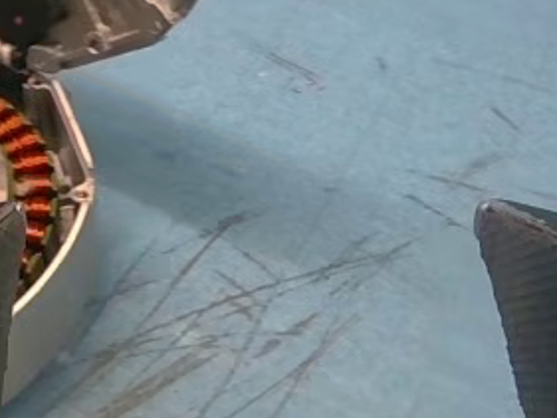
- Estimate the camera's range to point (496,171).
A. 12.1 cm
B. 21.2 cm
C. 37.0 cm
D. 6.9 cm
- B. 21.2 cm
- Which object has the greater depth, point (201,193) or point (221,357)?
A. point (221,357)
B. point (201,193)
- B. point (201,193)
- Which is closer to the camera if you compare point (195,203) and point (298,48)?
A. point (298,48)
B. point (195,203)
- B. point (195,203)
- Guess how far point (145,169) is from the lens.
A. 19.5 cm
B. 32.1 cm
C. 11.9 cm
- A. 19.5 cm
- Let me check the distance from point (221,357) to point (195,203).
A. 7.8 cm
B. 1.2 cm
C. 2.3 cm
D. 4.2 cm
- D. 4.2 cm
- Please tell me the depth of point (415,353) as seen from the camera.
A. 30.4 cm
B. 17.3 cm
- B. 17.3 cm
